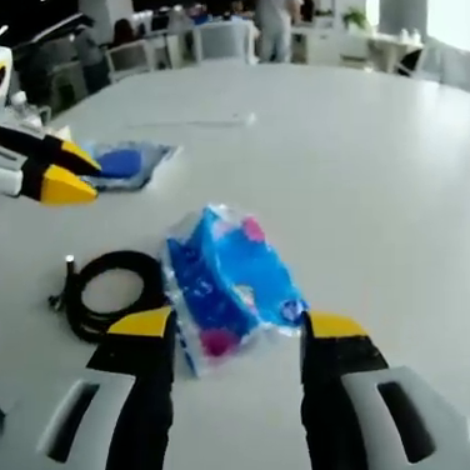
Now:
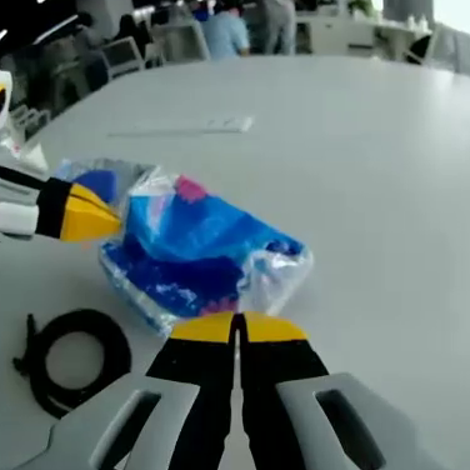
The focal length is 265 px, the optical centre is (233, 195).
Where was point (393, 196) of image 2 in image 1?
[370, 172]
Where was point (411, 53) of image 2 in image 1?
[402, 65]
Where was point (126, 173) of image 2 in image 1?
[151, 152]
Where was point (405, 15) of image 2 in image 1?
[399, 29]
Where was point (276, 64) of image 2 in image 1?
[275, 70]
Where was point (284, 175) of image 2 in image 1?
[284, 156]
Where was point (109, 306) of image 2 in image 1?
[145, 247]
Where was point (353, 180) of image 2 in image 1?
[338, 160]
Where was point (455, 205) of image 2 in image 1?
[422, 181]
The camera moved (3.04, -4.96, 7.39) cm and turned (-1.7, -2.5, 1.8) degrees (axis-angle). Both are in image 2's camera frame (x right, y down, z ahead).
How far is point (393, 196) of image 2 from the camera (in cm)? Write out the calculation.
In image 1: (370, 172)
Lens distortion: too large to triangulate
Estimated depth ≈ 25.6 cm
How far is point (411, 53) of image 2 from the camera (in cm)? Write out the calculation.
In image 1: (402, 65)
Lens distortion: too large to triangulate
Estimated depth ≈ 160.1 cm
